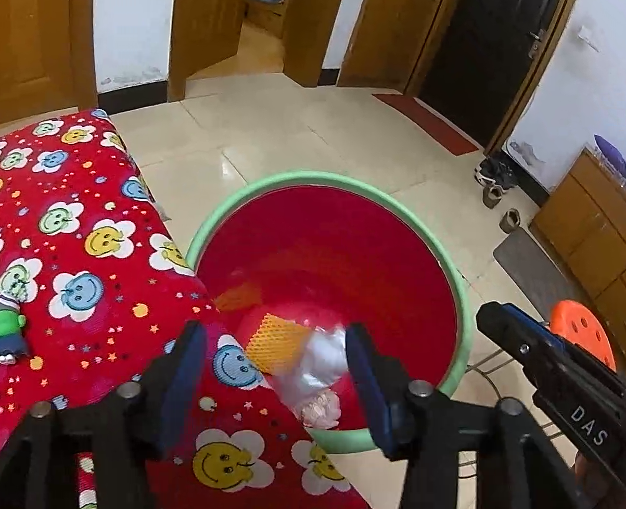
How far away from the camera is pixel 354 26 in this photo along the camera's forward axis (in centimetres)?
163.3

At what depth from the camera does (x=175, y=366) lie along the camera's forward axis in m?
0.083

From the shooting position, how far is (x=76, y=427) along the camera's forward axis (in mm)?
56

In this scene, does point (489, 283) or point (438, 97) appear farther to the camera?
point (438, 97)

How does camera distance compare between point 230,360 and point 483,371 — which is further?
point 483,371

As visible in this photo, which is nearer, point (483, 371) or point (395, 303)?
point (395, 303)

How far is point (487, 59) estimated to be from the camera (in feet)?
5.729

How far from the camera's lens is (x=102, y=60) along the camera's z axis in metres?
0.947

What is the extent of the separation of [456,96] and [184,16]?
6.539ft

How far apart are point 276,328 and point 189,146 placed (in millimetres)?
1004

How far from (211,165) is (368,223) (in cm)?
95.1

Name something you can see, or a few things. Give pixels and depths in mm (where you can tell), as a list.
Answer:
- red bin (326, 182): 306 mm
- red smiley cloth (39, 224): 172 mm
- small toy (5, 326)
- blurred clear wrapper (314, 369)

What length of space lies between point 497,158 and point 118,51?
222.9 cm

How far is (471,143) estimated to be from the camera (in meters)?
2.051

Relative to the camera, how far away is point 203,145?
119.0 centimetres

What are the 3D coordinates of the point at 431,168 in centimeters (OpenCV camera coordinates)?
(63.7, -44.6, 157.7)

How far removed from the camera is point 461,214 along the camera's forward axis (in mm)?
1381

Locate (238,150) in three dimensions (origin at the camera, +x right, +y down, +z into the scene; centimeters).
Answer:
(-29.7, -42.5, 122.7)
